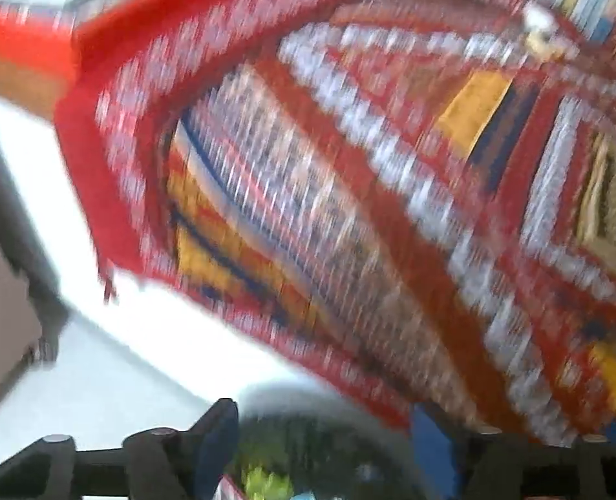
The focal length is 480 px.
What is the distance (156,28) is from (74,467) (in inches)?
15.48

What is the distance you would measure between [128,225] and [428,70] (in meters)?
0.314

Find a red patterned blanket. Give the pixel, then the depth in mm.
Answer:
(461, 208), 321 mm

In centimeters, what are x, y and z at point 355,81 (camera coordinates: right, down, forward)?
(4.0, -14.8, 40.3)

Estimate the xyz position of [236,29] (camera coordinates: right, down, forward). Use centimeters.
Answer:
(-6.7, -20.6, 41.4)

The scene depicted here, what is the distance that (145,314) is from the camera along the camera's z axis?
2.135 ft

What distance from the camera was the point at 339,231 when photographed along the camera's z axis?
0.304 m

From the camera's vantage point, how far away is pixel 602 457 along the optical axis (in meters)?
0.075

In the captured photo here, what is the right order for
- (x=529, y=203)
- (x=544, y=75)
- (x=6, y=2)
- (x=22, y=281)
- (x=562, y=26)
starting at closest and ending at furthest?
1. (x=529, y=203)
2. (x=6, y=2)
3. (x=544, y=75)
4. (x=562, y=26)
5. (x=22, y=281)

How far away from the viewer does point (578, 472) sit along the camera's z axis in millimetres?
71

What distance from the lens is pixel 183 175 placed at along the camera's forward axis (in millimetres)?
325

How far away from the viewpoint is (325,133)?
0.350 m

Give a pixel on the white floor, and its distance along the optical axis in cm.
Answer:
(93, 389), 83.9 cm

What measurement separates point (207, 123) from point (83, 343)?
73.1 centimetres

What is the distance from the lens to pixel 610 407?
10.50 inches

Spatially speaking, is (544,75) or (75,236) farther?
(75,236)

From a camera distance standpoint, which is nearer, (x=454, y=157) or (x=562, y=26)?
(x=454, y=157)

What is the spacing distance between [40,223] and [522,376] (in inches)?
26.72

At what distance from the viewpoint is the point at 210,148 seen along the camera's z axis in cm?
32.2
